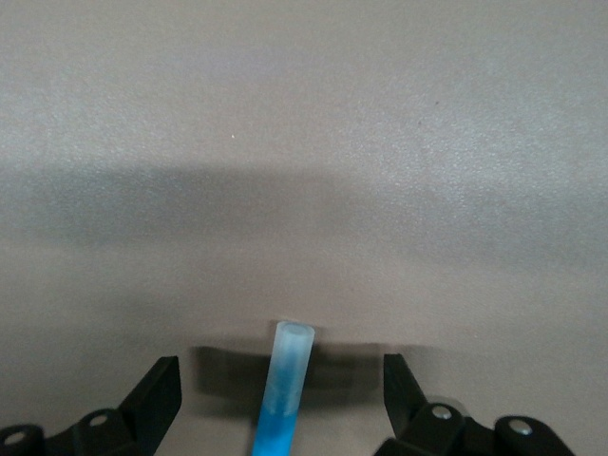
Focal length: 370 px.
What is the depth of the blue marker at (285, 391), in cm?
15.0
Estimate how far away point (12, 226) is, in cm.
15.2
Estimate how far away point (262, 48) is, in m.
0.141
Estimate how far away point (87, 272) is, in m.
0.153
